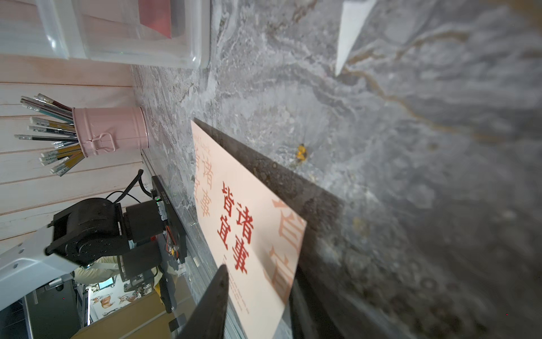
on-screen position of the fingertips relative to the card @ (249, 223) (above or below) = below
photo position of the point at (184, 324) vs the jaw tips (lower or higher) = lower
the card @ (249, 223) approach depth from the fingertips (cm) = 2.0
